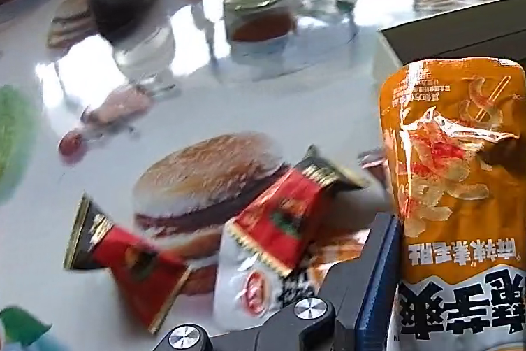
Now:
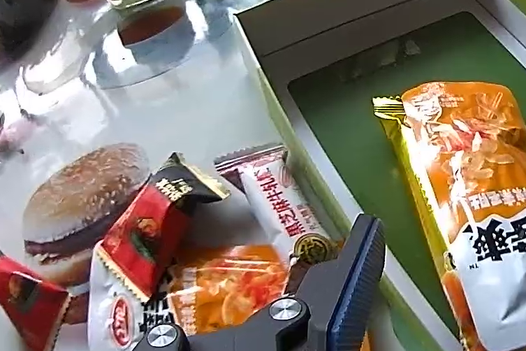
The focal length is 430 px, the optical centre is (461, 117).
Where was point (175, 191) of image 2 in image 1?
[324, 178]
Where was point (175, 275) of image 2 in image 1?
[316, 252]
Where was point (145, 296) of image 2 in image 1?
[286, 270]
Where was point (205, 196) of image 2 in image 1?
[346, 185]
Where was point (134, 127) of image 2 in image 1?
[260, 118]
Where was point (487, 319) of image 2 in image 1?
out of view
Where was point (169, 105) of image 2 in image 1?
[298, 103]
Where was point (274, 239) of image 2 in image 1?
hidden
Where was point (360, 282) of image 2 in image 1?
on the gripper
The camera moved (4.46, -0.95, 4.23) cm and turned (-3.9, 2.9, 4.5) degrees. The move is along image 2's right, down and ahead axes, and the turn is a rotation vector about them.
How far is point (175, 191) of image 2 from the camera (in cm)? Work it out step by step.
Same point in image 1: (324, 178)
Lens distortion: too large to triangulate
Depth by eye ≈ 14.2 cm
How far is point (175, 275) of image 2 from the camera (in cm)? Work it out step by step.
Same point in image 1: (316, 252)
Lens distortion: too large to triangulate
Depth by eye ≈ 13.5 cm
